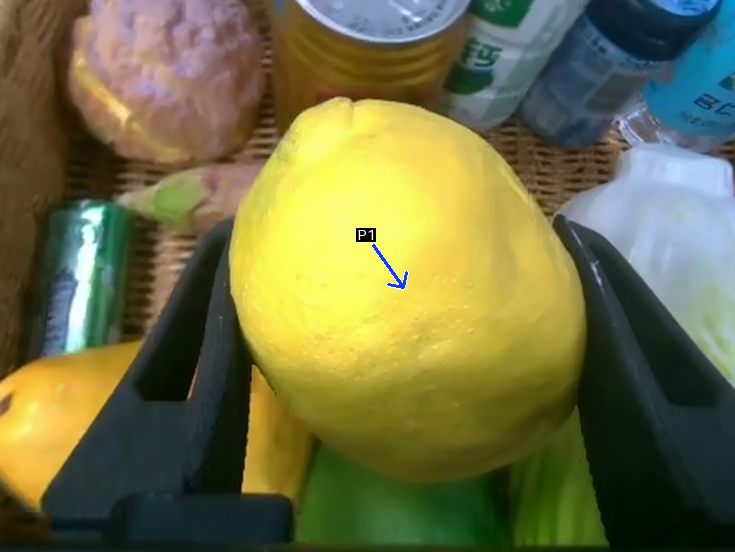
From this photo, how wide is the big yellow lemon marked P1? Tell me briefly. Somewhere near 3.0 inches.
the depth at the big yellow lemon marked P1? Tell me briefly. It's about 3.3 inches away.
